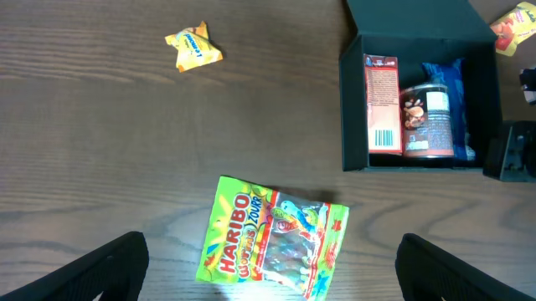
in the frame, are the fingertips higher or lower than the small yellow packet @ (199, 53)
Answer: Lower
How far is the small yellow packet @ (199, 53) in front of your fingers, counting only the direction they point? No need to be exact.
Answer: 33 centimeters
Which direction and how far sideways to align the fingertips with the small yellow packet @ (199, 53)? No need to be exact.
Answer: Left 10 centimeters
